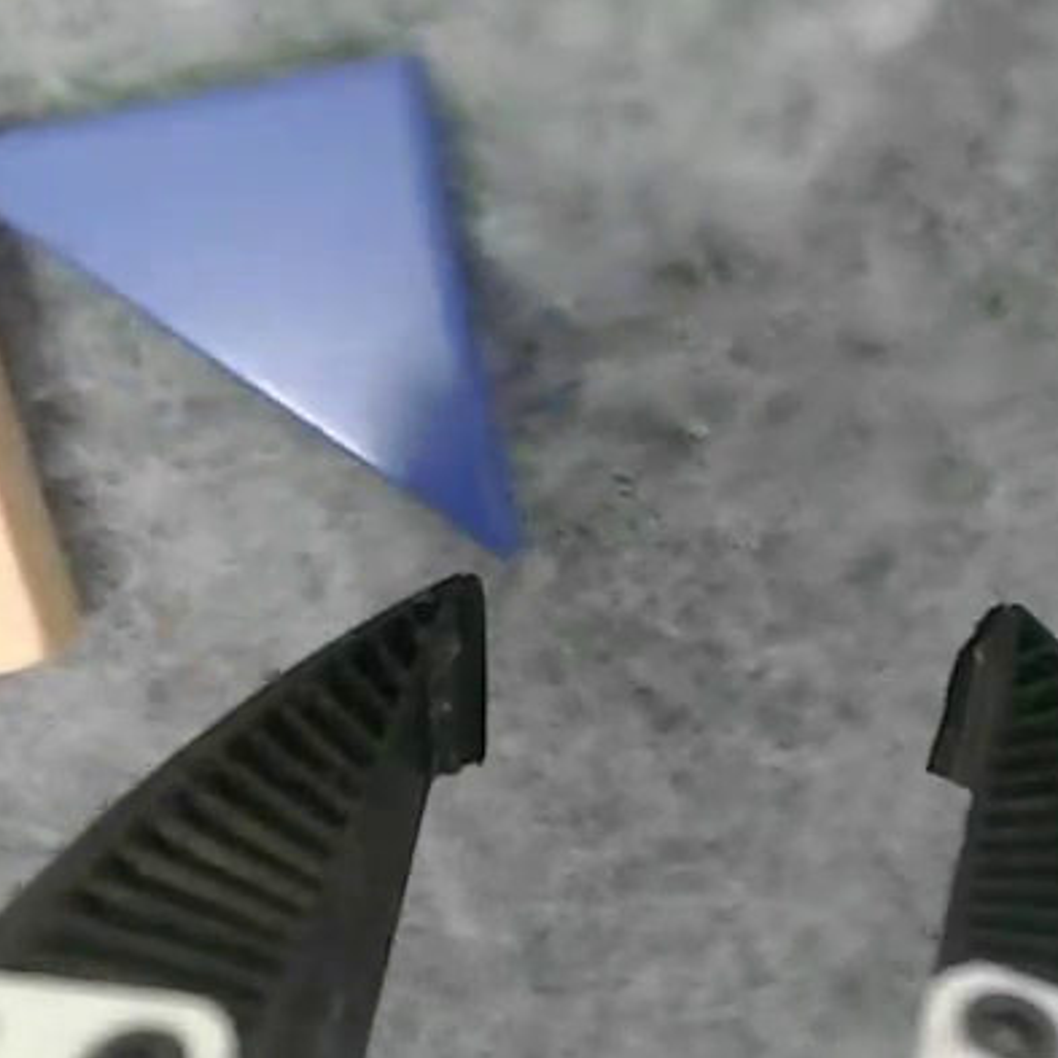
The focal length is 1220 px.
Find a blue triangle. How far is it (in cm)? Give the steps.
Pixel: (273, 219)
Edges: (212, 355), (406, 61)
Size in pixels = sqrt((406 - 212)**2 + (355 - 61)**2) = 352 px
True size ~ 3.3 cm
Depth = focal length * true size / size in pixels = 1220 * 3.3 / 352 = 11.4 cm
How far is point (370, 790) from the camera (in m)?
0.10
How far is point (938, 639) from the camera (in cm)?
13.3
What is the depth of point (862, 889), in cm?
13.8
